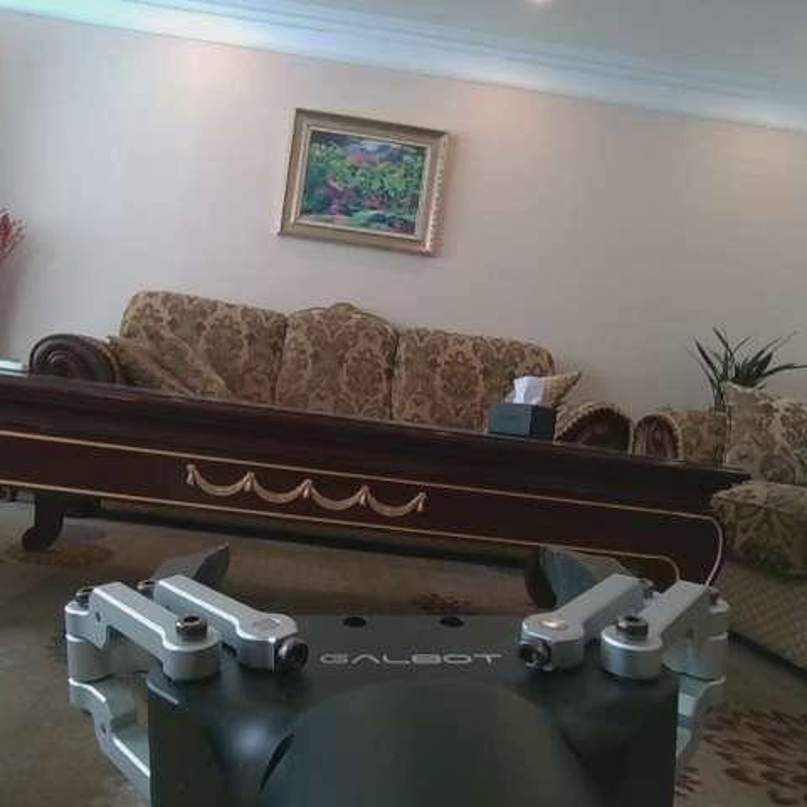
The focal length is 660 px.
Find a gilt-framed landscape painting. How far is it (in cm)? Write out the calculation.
Position in the image: (365, 177)
Edges: (290, 171), (440, 193)
Apparent size = √((440 − 290)² + (193 − 171)²) = 152 px
Actual size ≈ 78.3 cm
Distance from the camera = focal length × actual size ÷ apparent size = 660 × 78.3 ÷ 152 = 340.0 cm
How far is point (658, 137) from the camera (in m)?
3.495
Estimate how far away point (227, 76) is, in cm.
337.5
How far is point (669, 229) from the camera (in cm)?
349.6
